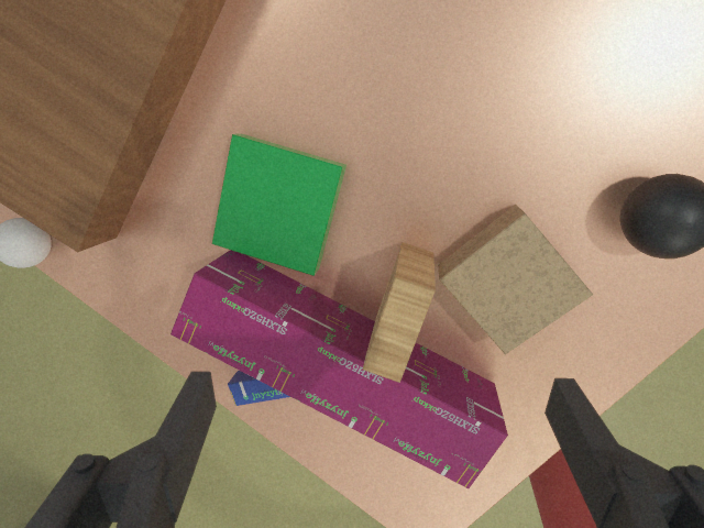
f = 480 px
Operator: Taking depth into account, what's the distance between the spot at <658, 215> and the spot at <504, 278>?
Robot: 101 mm
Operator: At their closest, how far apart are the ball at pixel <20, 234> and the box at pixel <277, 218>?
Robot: 150 mm
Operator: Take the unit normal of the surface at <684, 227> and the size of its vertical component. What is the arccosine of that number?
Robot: 7 deg
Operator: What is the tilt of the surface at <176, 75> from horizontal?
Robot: 90 deg
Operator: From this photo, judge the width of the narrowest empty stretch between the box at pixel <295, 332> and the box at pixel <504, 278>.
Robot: 41 mm
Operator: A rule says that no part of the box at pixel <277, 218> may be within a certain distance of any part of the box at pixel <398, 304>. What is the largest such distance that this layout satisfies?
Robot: 58 mm
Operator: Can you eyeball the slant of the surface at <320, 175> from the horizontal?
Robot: 0 deg
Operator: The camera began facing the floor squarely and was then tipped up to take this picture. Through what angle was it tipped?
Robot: 18 deg
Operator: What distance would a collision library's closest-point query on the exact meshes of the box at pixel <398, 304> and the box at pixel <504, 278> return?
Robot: 7 mm
